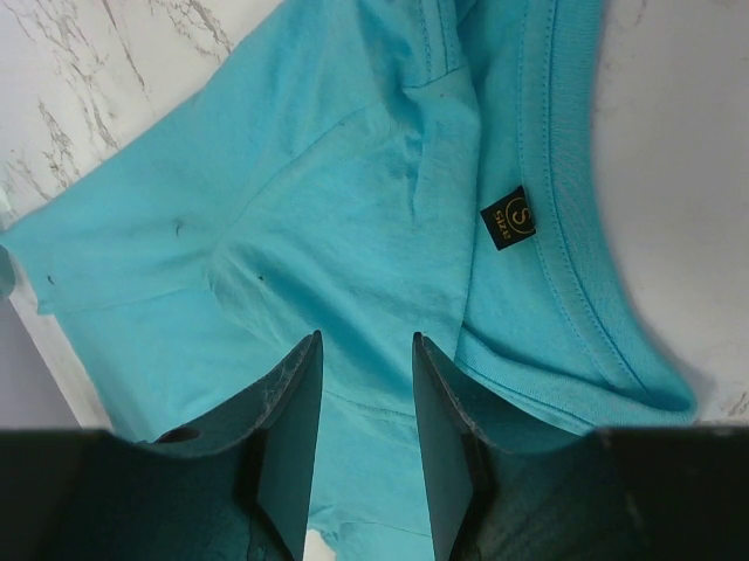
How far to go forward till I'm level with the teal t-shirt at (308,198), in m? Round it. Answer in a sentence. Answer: The remaining forward travel before the fingers are even with the teal t-shirt at (308,198) is 0.09 metres.
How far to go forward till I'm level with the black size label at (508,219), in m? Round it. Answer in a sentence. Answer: The remaining forward travel before the fingers are even with the black size label at (508,219) is 0.04 metres.
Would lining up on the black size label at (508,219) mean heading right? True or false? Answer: True
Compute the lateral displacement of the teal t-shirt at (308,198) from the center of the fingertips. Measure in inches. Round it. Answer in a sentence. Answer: Lining my fingers up with the teal t-shirt at (308,198) takes a sideways move of 1 inch left.
